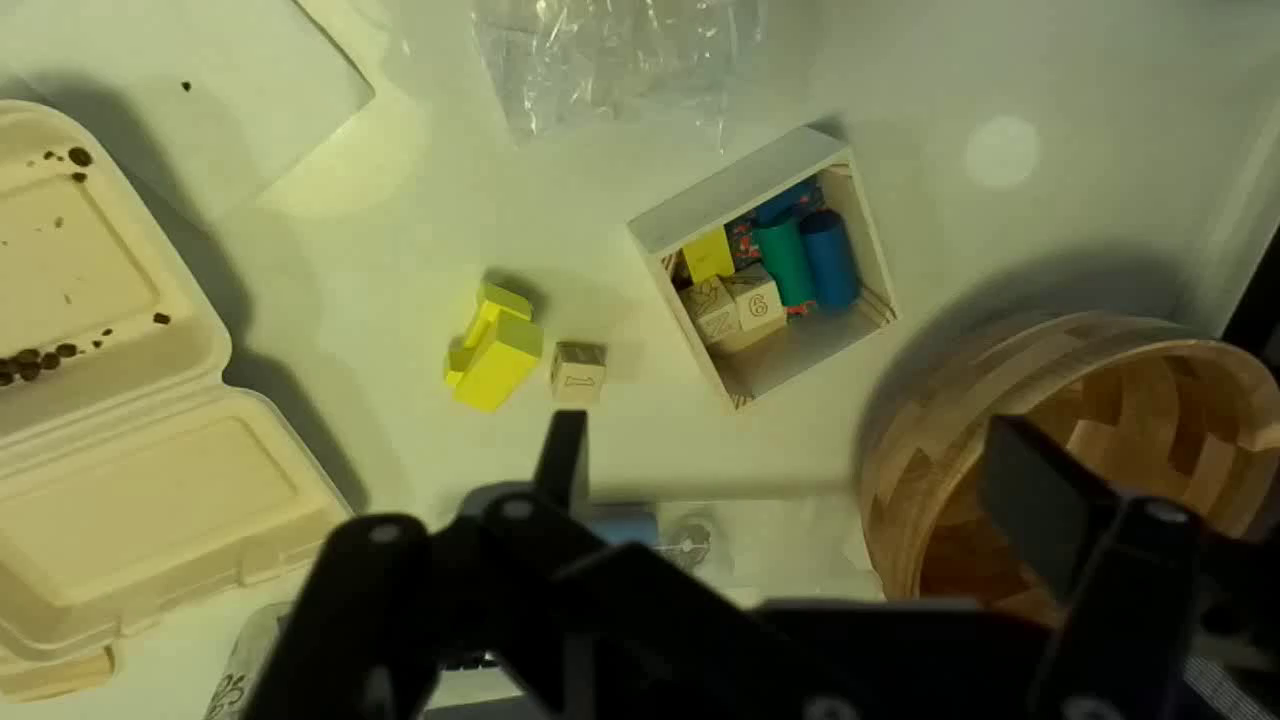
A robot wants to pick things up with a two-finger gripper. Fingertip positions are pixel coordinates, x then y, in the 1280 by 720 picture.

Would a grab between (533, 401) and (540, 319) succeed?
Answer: No

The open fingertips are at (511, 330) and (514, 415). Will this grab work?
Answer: No

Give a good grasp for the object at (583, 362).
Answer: [[574, 404], [576, 320]]

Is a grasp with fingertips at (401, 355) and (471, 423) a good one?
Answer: No

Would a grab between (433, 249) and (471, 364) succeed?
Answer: No

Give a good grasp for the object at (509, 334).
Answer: [[446, 313], [544, 386]]

